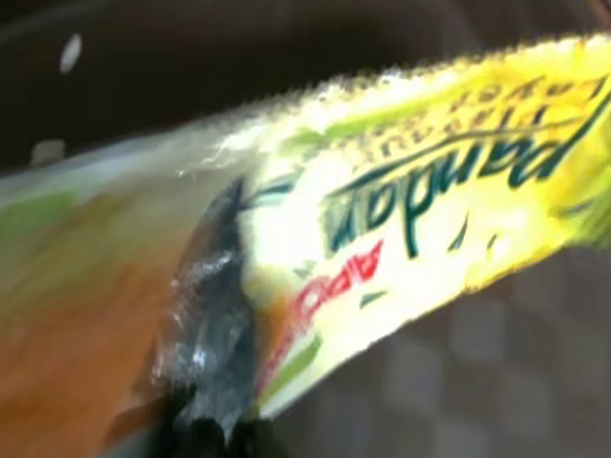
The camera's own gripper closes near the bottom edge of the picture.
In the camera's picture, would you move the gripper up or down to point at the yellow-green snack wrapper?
up

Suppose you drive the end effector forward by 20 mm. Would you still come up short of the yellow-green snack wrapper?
yes

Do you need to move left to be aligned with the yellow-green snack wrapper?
no

